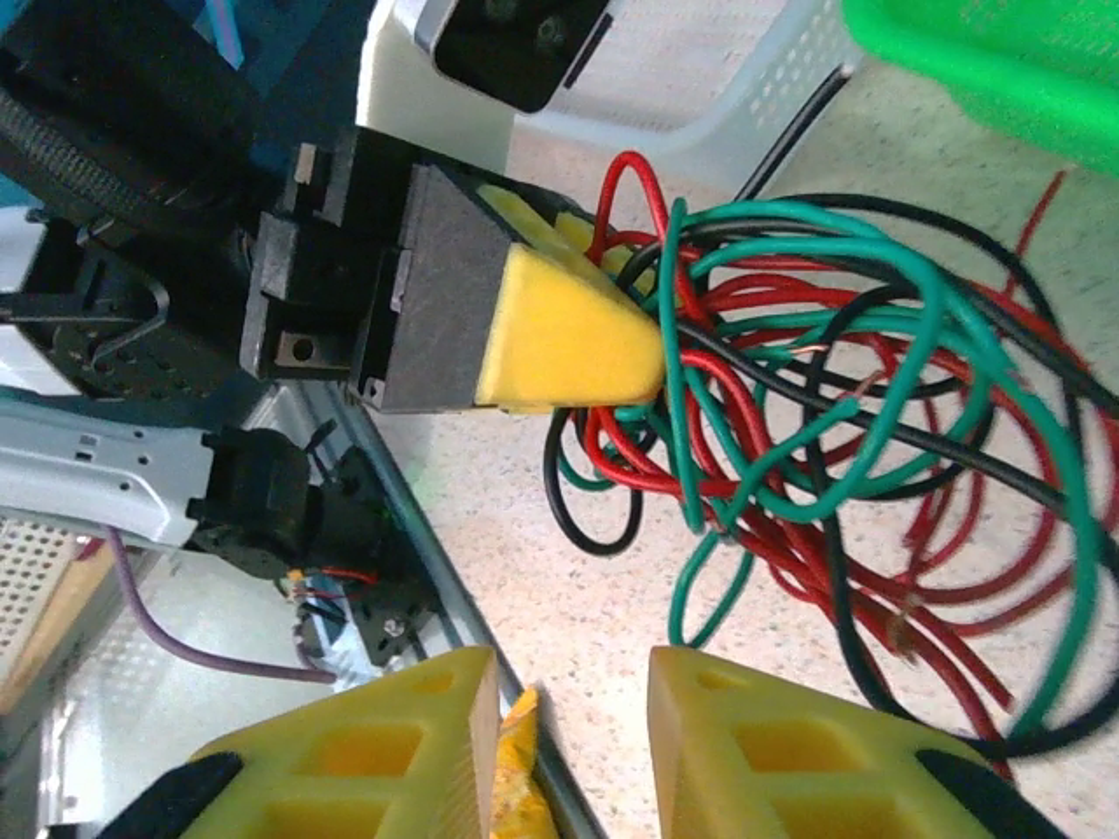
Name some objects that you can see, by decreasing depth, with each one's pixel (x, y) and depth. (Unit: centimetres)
white plastic basket: [705, 91], 49.1 cm
yellow wrapper: [520, 810], 34.2 cm
green plastic bin: [1044, 74], 24.3 cm

